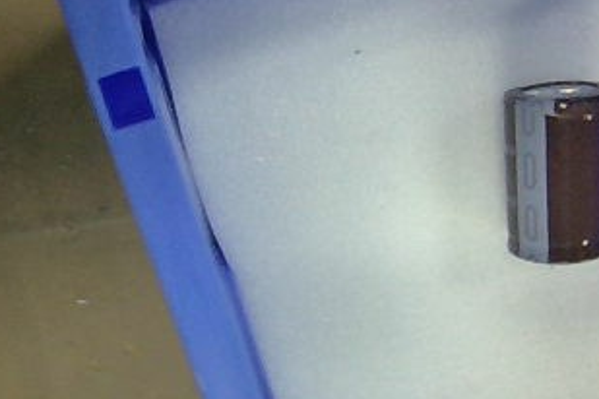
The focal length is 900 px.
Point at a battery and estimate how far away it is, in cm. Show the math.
Pixel: (553, 119)
Edges: (558, 82), (558, 262)
Size in pixels = 262 - 82 = 180 px
Actual size: about 5.5 cm
Distance from the camera = focal length * actual size / size in pixels = 900 * 5.5 / 180 = 27.5 cm
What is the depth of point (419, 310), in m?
0.298
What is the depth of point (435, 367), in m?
0.306
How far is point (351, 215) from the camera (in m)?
0.285
